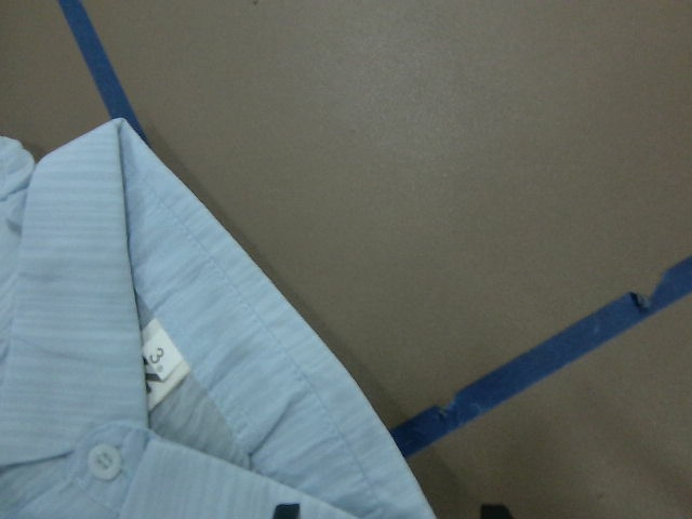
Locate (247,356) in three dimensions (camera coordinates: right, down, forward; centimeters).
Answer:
(-3.4, 3.4, 17.1)

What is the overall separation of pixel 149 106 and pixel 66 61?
2.03 inches

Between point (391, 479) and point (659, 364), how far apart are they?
0.297 feet

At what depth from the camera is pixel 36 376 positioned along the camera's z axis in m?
0.181

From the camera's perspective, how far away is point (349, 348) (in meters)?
0.172

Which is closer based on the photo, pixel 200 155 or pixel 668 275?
pixel 668 275

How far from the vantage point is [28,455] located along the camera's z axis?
0.570 ft

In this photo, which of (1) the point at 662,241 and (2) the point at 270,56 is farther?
(2) the point at 270,56

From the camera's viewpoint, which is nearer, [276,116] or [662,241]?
[662,241]

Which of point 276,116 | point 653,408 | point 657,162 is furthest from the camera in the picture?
point 276,116

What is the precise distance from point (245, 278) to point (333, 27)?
0.112 meters

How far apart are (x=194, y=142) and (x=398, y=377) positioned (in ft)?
0.408

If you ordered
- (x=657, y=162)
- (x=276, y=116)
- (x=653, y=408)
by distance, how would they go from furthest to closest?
(x=276, y=116) → (x=657, y=162) → (x=653, y=408)

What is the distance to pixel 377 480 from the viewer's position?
0.155m

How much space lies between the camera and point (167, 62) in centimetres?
21.7

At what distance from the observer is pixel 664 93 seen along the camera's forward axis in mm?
181

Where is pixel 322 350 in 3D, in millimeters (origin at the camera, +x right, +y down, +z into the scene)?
(-8, 31, 167)

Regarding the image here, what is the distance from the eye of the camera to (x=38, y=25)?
23.4 cm

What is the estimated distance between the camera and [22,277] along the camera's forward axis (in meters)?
0.191

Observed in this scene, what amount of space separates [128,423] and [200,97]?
0.131 m

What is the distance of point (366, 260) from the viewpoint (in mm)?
180

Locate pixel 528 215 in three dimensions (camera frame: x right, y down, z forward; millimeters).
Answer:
(64, -15, 176)
